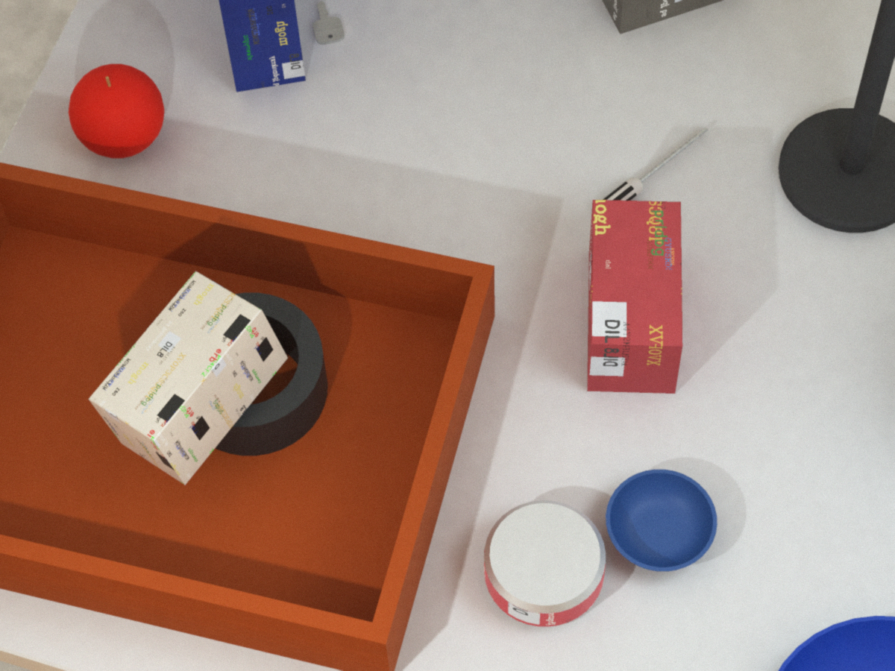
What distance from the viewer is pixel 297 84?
1.685 metres

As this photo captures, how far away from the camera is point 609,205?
1.534 meters

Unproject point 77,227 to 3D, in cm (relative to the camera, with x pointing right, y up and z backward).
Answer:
(-28.5, 8.3, -159.7)

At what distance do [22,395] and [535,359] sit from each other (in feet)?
1.262

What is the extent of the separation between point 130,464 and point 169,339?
13.4 centimetres

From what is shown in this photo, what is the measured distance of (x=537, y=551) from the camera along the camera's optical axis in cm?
144.5

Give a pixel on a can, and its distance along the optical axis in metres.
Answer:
(544,563), 1.440 metres

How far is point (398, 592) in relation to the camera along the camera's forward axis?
4.560ft

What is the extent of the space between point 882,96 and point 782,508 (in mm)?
312

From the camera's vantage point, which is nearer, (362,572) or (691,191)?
(362,572)

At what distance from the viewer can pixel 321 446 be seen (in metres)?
1.523

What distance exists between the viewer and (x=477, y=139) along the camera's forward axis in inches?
65.17

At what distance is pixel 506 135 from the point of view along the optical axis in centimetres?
165.6

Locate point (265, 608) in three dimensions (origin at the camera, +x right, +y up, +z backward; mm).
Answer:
(-121, -182, -1387)

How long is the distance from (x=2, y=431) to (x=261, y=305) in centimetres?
21.4

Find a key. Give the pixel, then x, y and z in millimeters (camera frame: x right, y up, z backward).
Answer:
[327, 27], at (-99, 254, -1709)

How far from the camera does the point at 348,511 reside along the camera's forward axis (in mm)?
1498
